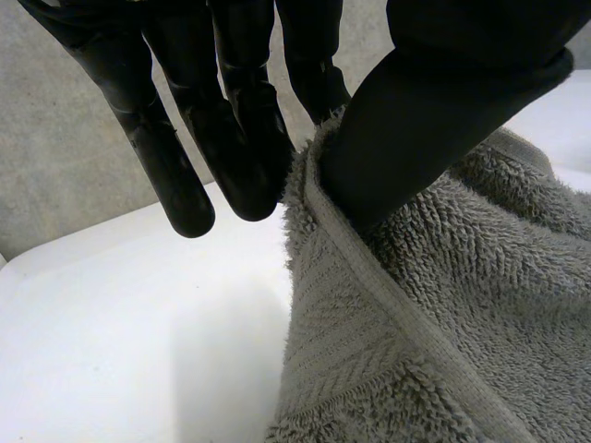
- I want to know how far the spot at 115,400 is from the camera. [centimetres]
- The camera is 28.2 cm from the spot at 115,400.
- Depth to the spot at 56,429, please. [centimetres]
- Around 27.3 cm.
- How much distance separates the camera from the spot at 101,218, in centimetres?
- 68.9 cm.
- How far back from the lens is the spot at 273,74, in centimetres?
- Around 70.5 cm.
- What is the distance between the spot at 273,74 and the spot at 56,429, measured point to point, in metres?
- Around 0.638 m.
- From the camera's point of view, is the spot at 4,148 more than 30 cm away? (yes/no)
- Yes.
